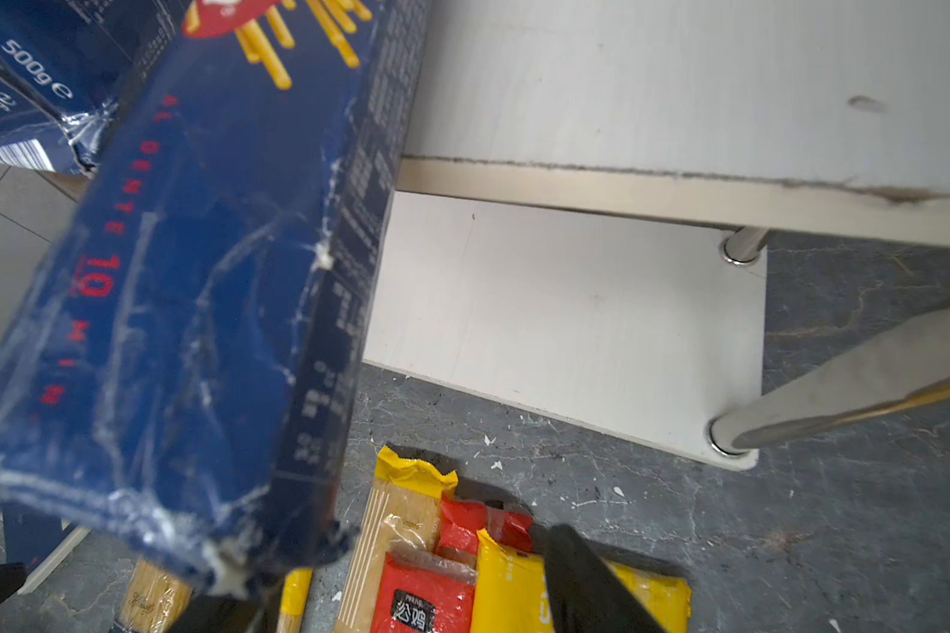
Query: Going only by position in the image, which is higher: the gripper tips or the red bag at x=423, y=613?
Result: The gripper tips
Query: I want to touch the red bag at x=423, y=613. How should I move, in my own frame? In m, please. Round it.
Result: Right by 0.01 m, down by 0.27 m, forward by 0.13 m
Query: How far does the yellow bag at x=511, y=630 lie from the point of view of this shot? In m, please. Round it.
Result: 0.32 m
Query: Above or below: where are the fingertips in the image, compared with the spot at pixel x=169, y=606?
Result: Above
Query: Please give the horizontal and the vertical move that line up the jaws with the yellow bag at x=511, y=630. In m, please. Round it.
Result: Right by 0.08 m, down by 0.26 m
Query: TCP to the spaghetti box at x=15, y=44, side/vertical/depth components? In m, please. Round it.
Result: Left by 0.12 m, up by 0.10 m, forward by 0.08 m
